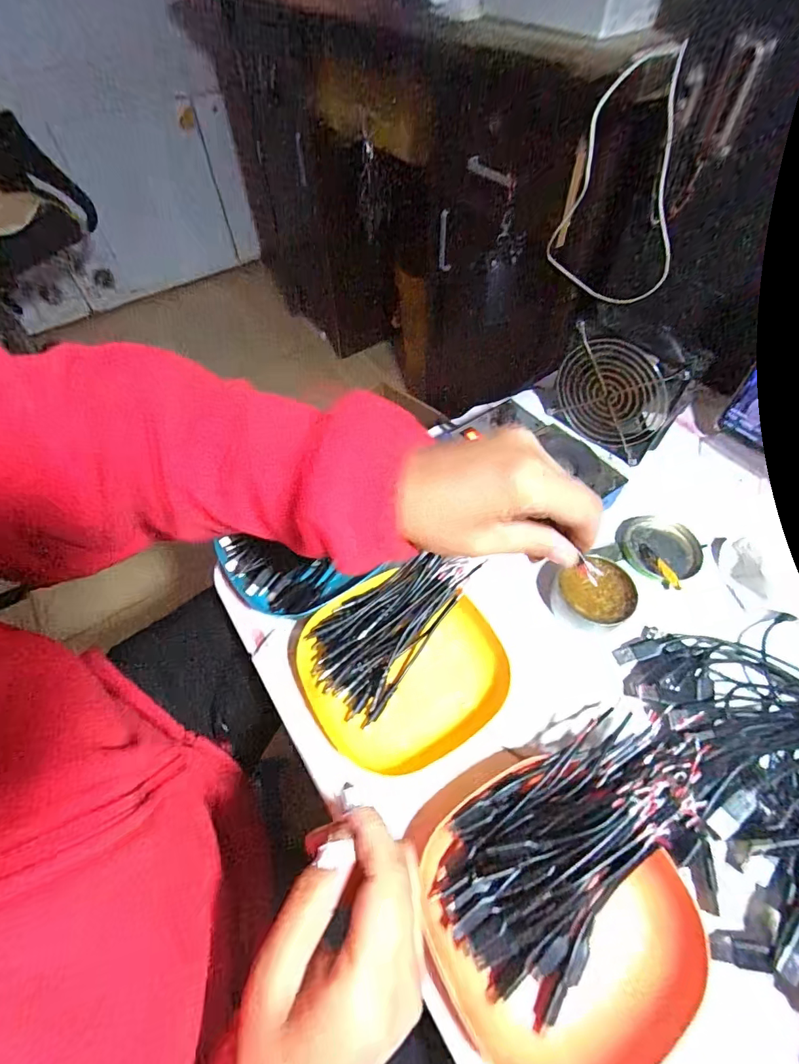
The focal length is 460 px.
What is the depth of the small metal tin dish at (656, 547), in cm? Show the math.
Opposite edges: (614, 540), (703, 554)
Actual span ≈ 8.2 cm
Span in pixels = √((703 − 614)² + (554 − 540)²) = 90 px
Depth = focal length × actual span / span in pixels = 460 × 8.2 / 90 = 41.9 cm
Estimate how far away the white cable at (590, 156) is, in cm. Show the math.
Opposite edges: (642, 53), (625, 306)
Actual span ≈ 28.2 cm
Span in pixels = √((642 − 625)² + (306 − 53)²) = 254 px
Depth = focal length × actual span / span in pixels = 460 × 28.2 / 254 = 51.1 cm
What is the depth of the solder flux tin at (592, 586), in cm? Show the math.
Opposite edges: (557, 591), (637, 591)
Actual span ≈ 6.6 cm
Span in pixels = 637 − 557 = 80 px
Depth = focal length × actual span / span in pixels = 460 × 6.6 / 80 = 38.0 cm
